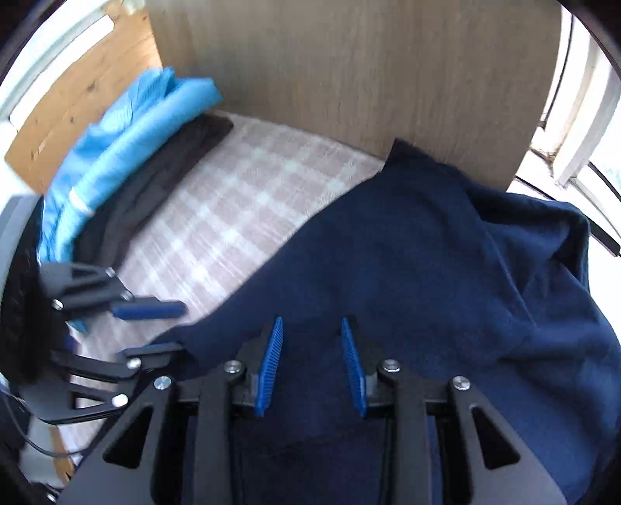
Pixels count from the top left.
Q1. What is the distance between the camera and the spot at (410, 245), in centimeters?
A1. 18.1 cm

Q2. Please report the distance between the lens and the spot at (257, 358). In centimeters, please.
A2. 9.5 cm

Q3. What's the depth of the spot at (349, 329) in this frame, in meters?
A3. 0.120 m

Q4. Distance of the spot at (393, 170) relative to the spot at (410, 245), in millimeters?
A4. 85 mm

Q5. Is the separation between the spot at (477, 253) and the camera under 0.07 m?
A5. no

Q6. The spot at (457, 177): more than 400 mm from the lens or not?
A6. no

